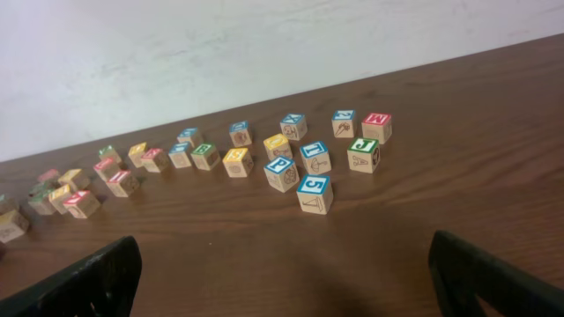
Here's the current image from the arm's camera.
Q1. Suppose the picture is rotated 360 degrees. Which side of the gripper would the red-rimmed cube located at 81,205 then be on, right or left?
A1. left

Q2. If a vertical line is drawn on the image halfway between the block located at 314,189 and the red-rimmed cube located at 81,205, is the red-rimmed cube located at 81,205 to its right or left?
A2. left

